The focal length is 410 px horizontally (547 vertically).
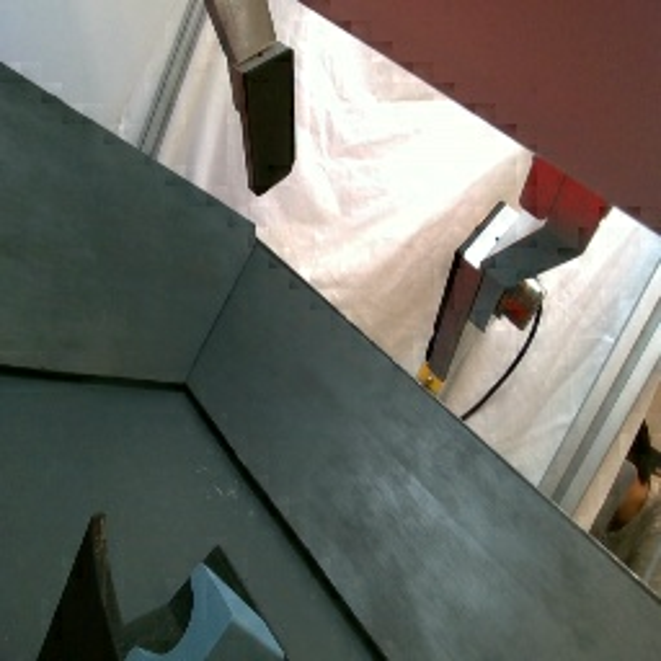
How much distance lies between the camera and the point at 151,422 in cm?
40.0

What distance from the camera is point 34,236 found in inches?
14.08

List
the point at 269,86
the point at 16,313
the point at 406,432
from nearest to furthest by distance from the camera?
the point at 269,86, the point at 16,313, the point at 406,432

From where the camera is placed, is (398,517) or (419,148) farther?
(419,148)

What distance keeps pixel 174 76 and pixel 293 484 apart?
0.786 meters

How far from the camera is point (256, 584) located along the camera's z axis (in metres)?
0.321

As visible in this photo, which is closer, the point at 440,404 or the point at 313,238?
the point at 440,404

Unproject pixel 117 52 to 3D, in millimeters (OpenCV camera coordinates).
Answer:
(-450, -461, 877)

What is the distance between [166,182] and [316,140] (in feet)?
0.977

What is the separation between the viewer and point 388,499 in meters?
0.401

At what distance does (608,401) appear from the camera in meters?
0.432

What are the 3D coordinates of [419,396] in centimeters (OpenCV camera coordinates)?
(11.2, 5.5, 47.0)

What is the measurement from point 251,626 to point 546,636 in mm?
284

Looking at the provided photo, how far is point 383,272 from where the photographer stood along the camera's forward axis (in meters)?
0.607

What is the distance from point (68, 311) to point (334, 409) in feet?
0.907

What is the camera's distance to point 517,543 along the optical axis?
0.377 meters

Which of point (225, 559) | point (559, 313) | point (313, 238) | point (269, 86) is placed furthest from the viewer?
point (313, 238)

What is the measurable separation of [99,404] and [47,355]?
0.176 feet

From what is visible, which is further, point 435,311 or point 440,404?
point 435,311

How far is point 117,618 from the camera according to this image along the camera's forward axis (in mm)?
168

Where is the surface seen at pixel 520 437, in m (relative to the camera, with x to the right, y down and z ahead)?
(0.248, 0.099, 0.506)

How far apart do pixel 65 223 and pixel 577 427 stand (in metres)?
0.554

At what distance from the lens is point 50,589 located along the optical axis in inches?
8.92
